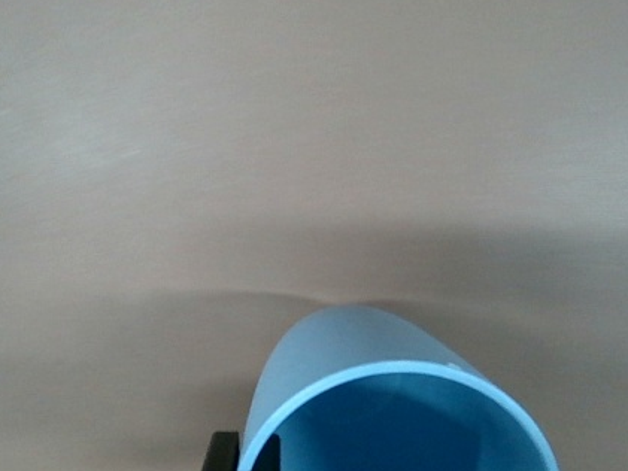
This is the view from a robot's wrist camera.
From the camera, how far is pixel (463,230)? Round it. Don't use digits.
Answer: twenty-five centimetres
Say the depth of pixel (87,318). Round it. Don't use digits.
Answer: twenty-four centimetres
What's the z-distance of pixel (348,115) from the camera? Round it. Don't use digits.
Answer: twenty-four centimetres
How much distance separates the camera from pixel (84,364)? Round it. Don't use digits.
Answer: twenty-four centimetres
